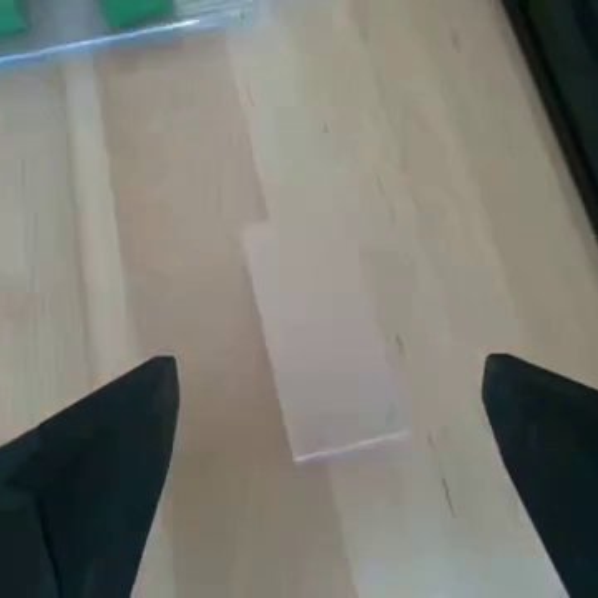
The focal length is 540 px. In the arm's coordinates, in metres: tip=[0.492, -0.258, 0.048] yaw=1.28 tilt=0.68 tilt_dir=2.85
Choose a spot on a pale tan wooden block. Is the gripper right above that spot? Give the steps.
Pale tan wooden block: pixel (321, 357)
Where the gripper would land: (313, 405)
Gap right in the image: about 0.003 m
Gap up in the image: about 0.012 m
Image right, in the arm's axes = (cos(yaw), sin(yaw)) = (cos(1.28), sin(1.28)) = (0.287, 0.958)
Image up, in the arm's axes = (-sin(yaw), cos(yaw)) = (-0.958, 0.287)
Move = gap right * image right + gap up * image up = 0.003 * (0.287, 0.958) + 0.012 * (-0.958, 0.287) = (-0.011, 0.006) m
Target = tip + move = (0.492, -0.258) + (-0.011, 0.006) = (0.481, -0.252) m
Distance to move = sqrt((-0.011)^2 + 0.006^2) = 0.013 m
Lined up (within 0.02 m)? 0.013 < 0.02, so yes
